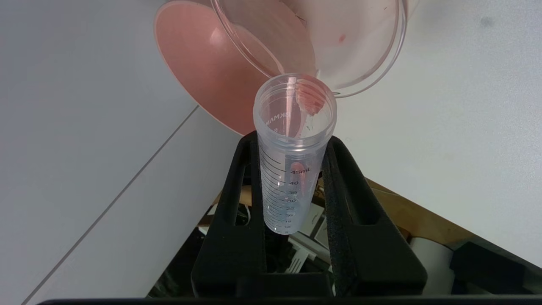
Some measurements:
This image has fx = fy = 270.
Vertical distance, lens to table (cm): 19
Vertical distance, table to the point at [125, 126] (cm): 13
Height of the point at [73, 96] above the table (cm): 15
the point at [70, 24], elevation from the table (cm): 11
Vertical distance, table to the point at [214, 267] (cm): 19
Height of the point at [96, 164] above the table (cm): 19
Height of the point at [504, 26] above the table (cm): 0
